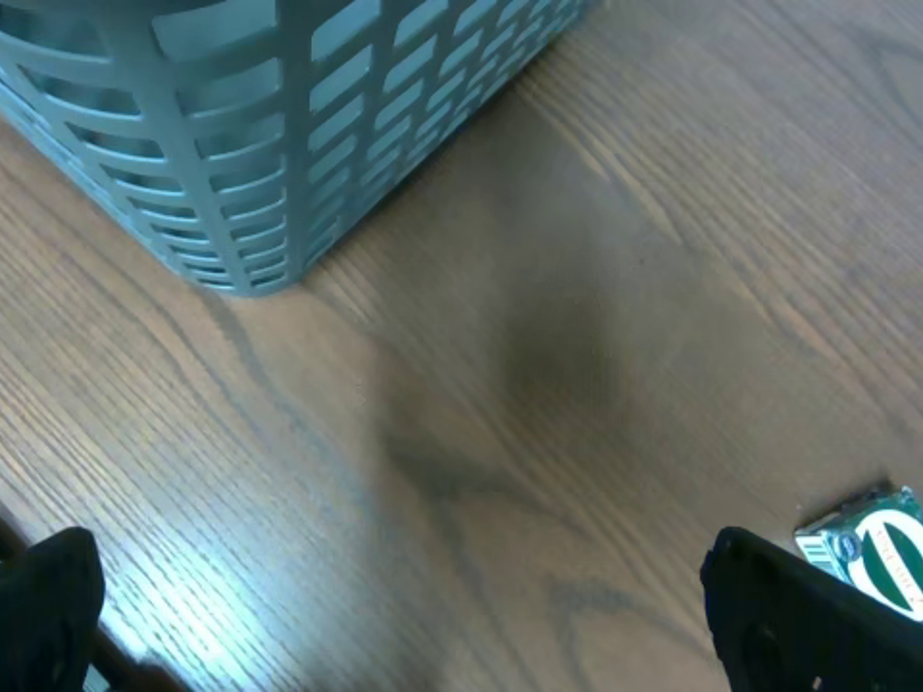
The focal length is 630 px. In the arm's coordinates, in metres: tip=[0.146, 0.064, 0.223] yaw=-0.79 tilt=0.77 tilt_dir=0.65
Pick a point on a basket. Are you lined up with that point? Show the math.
Basket: at (233, 116)
Going straight down, the gripper lands at: (333, 551)
Gap right in the picture ≈ -0.039 m
Gap up in the picture ≈ 0.112 m
Picture right, in the arm's axes = (cos(yaw), sin(yaw)) = (cos(-0.79), sin(-0.79)) = (0.704, -0.710)
Picture up, in the arm's axes = (-sin(yaw), cos(yaw)) = (0.710, 0.704)
Move = gap right × picture right + gap up × picture up = -0.039 × (0.704, -0.710) + 0.112 × (0.710, 0.704) = (0.052, 0.107) m
Target = tip + move = (0.146, 0.064) + (0.052, 0.107) = (0.198, 0.171) m
Distance to move = √(0.052² + 0.107²) = 0.119 m
Lined up (within 0.02 m)? 0.119 ≥ 0.02, so no
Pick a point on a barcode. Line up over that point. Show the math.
Barcode: at (810, 541)
Going straight down, the gripper lands at: (333, 551)
Gap right in the picture ≈ 0.257 m
Gap up in the picture ≈ 0.007 m
Picture right, in the arm's axes = (cos(yaw), sin(yaw)) = (cos(-0.79), sin(-0.79)) = (0.704, -0.710)
Picture up, in the arm's axes = (-sin(yaw), cos(yaw)) = (0.710, 0.704)
Move = gap right × picture right + gap up × picture up = 0.257 × (0.704, -0.710) + 0.007 × (0.710, 0.704) = (0.186, -0.178) m
Target = tip + move = (0.146, 0.064) + (0.186, -0.178) = (0.332, -0.114) m
Distance to move = √(0.186² + (-0.178)²) = 0.257 m
Lined up before moving (within 0.02 m)? 0.257 ≥ 0.02, so no
